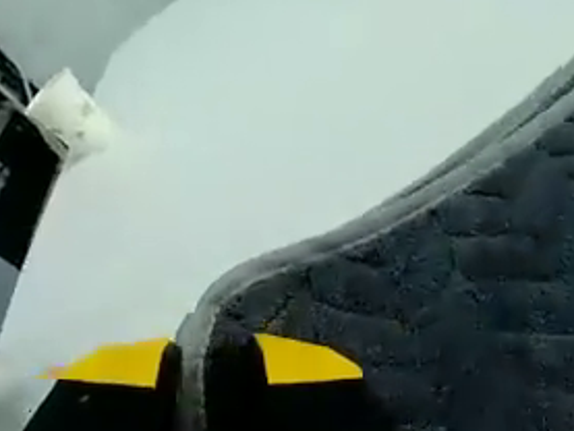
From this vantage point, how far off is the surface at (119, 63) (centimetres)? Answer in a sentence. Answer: That's 69.1 cm.
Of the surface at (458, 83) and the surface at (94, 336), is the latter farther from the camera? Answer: Yes.
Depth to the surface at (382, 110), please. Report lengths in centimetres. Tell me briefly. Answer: Estimated at 21.4 cm.
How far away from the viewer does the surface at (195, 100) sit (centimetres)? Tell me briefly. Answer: Somewhere near 36.4 cm.
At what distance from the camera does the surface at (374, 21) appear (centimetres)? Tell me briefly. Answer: 27.4 cm or so.
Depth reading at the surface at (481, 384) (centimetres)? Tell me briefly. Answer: Looks like 10.4 cm.
